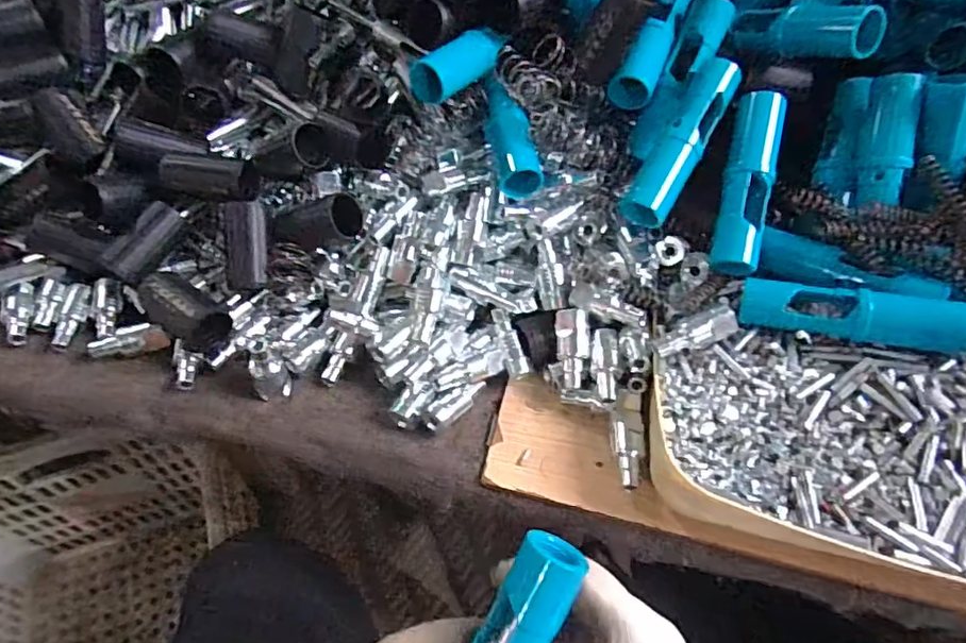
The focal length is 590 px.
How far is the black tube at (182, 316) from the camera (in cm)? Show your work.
Edges: (140, 281), (223, 342)
Real span ≈ 7.2 cm
Span in the image = sqrt((223 - 140)^2 + (342 - 281)^2) = 103 px
Distance from the camera = focal length * real span / span in the image = 590 * 7.2 / 103 = 41.2 cm
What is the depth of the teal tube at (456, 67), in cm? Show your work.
Edges: (411, 92), (504, 38)
Real span ≈ 7.5 cm
Span in the image = sqrt((504 - 411)^2 + (92 - 38)^2) = 108 px
Distance from the camera = focal length * real span / span in the image = 590 * 7.5 / 108 = 41.0 cm
